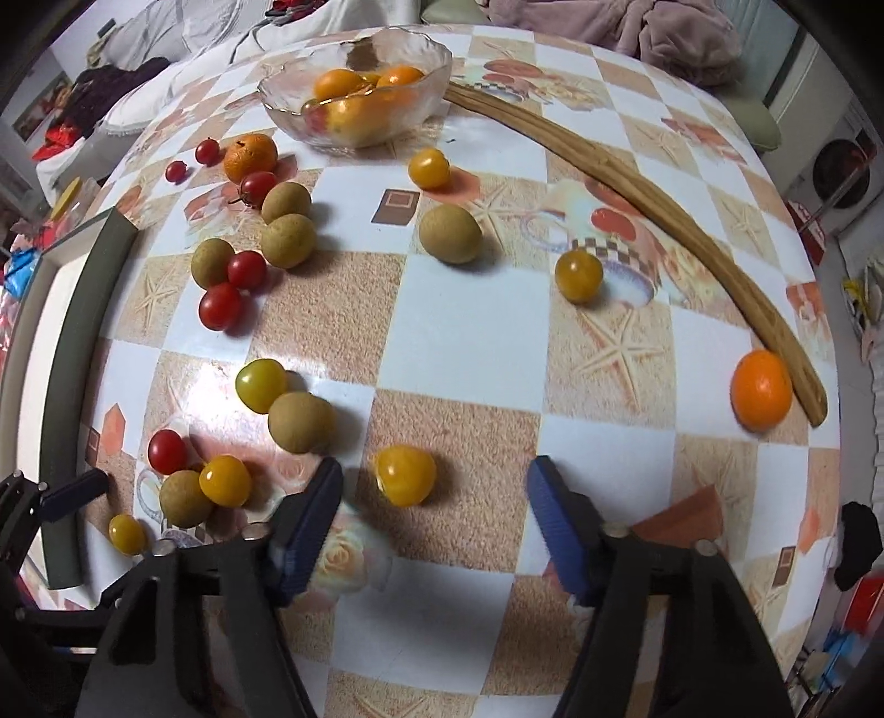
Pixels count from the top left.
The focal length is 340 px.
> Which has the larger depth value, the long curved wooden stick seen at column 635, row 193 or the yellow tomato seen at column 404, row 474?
The long curved wooden stick is the more distant one.
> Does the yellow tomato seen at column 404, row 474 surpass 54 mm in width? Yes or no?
No.
